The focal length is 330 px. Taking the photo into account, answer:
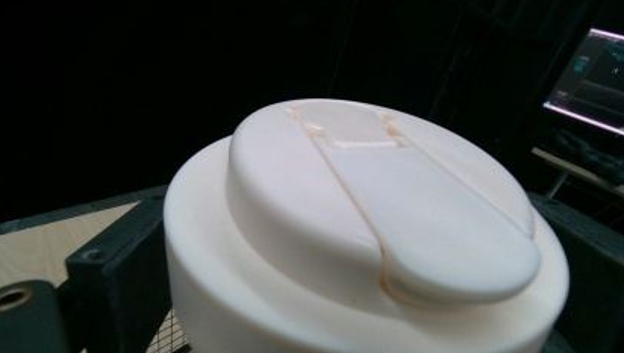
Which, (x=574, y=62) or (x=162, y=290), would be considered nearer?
(x=162, y=290)

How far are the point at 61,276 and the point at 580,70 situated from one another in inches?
73.72

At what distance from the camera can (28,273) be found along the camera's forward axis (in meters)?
0.382

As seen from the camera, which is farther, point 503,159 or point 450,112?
point 450,112

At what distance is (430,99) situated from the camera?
1434 mm

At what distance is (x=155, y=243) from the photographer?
0.232 ft

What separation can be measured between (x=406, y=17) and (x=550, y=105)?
78.4cm

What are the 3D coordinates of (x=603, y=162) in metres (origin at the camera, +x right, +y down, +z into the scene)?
(1.003, -0.047, 1.121)

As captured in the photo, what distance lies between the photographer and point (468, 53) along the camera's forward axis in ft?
5.291

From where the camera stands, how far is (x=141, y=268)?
6.7 cm

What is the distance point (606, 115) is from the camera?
4.553 ft

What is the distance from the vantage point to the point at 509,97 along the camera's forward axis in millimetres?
1346

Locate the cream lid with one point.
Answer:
[371,220]

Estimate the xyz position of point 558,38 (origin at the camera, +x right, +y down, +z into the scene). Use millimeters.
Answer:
(966, -541, 1275)

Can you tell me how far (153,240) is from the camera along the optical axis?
70 mm

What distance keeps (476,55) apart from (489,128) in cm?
42.1

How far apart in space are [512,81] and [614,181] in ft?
1.668

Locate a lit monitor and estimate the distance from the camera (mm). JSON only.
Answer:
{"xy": [594, 84], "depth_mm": 1391}

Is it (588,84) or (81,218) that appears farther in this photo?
(588,84)
